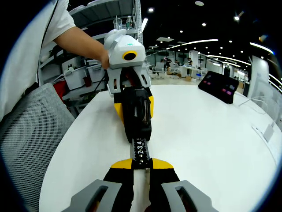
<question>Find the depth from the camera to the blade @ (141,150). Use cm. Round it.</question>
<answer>Approximately 12 centimeters.</answer>
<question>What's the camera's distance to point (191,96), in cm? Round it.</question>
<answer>Approximately 37 centimeters.</answer>
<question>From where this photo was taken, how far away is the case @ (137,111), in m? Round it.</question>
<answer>Approximately 0.15 meters.</answer>
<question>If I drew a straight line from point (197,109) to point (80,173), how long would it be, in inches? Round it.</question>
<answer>Approximately 14 inches.</answer>
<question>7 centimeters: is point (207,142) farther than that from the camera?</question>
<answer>Yes.</answer>
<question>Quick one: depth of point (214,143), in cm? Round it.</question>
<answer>Approximately 15 centimeters.</answer>
